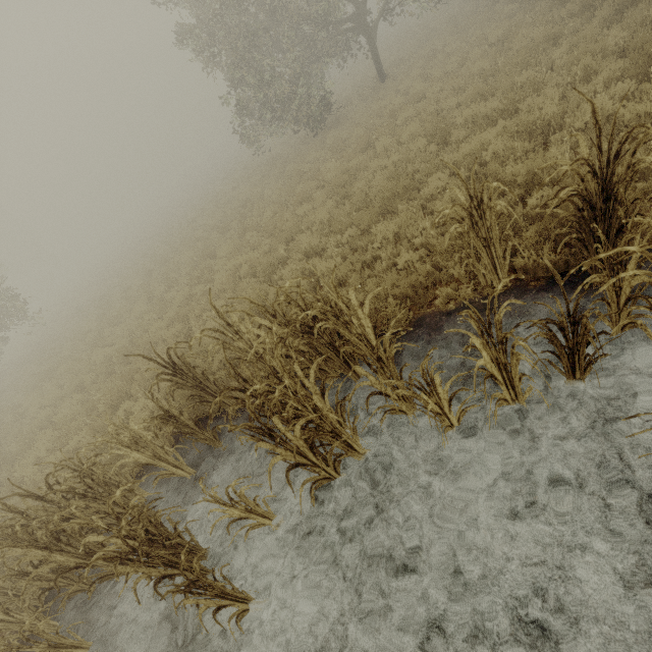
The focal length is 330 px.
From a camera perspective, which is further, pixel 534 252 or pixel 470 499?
pixel 534 252

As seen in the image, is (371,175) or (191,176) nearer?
(371,175)

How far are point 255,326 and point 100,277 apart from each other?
30398 mm

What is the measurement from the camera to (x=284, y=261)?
9367mm

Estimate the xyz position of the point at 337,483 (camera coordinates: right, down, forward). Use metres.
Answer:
(0.15, 1.97, 4.07)

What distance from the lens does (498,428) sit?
349cm

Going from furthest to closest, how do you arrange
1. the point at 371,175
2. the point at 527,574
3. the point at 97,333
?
the point at 97,333, the point at 371,175, the point at 527,574

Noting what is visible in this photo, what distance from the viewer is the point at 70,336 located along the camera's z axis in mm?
17953

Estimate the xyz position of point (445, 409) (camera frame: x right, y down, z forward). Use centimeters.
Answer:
(123, 85, 334)

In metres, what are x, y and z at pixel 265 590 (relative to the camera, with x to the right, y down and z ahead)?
(-0.69, 3.00, 3.70)

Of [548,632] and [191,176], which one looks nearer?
[548,632]

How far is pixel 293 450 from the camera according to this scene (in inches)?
133

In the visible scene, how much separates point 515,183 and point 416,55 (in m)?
17.0

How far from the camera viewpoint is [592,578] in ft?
8.16

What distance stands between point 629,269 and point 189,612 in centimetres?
588

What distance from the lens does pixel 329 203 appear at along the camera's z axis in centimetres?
939

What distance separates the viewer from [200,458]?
5.71 meters

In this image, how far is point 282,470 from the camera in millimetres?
4629

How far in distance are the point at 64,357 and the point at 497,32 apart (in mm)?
21309

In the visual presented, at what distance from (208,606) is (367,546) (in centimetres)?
162

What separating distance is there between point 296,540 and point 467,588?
1909 mm

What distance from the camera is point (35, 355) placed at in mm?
20859

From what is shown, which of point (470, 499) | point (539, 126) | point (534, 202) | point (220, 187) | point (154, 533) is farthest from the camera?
point (220, 187)
